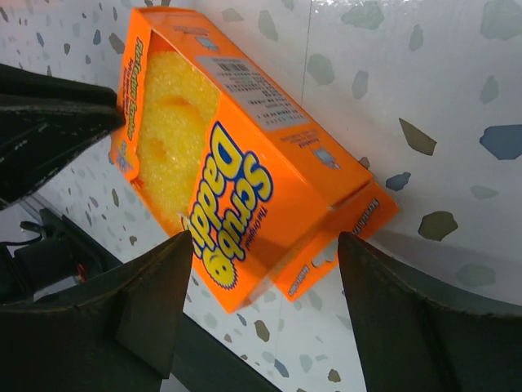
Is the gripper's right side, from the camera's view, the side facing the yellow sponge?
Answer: no
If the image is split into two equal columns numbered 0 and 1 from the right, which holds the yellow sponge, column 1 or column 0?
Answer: column 1
